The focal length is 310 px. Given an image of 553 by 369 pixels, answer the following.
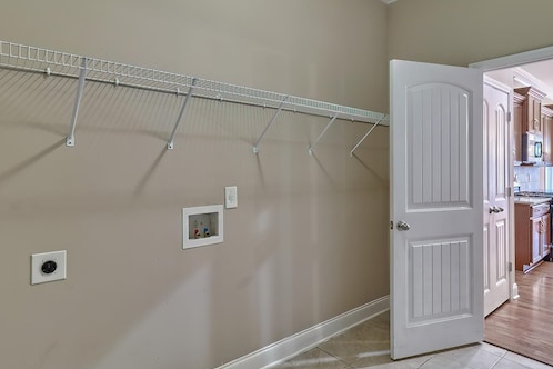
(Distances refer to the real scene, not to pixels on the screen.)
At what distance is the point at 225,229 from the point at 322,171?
3.04 ft

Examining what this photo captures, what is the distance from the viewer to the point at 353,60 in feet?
8.65

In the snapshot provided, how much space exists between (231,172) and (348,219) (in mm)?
1199

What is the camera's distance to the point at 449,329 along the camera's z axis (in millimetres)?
2420

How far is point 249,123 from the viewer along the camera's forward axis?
1.95m

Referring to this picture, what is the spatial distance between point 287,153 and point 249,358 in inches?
52.2

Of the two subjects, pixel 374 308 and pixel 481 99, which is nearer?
pixel 481 99

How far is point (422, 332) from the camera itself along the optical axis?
91.9 inches

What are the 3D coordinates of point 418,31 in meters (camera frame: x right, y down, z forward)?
(1.24, -1.35, 2.78)

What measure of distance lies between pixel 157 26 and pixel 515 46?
7.99 ft

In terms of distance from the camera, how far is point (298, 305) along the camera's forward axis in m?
2.31

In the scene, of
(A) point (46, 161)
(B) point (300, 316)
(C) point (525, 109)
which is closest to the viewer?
(A) point (46, 161)

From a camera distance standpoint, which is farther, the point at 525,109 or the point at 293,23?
the point at 525,109

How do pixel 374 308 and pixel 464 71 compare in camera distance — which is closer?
pixel 464 71

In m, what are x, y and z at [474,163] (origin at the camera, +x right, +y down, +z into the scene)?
(1.46, -0.16, 2.43)

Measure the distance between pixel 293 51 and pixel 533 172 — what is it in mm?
6012

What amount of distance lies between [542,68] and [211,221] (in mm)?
5461

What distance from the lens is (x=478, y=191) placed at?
2452 mm

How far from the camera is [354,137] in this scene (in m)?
2.66

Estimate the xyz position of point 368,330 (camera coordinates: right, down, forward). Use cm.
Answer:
(72, 117, 265)

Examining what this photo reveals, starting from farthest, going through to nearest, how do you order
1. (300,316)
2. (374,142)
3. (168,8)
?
(374,142) → (300,316) → (168,8)

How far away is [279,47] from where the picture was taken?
2.10m

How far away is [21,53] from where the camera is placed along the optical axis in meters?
1.17
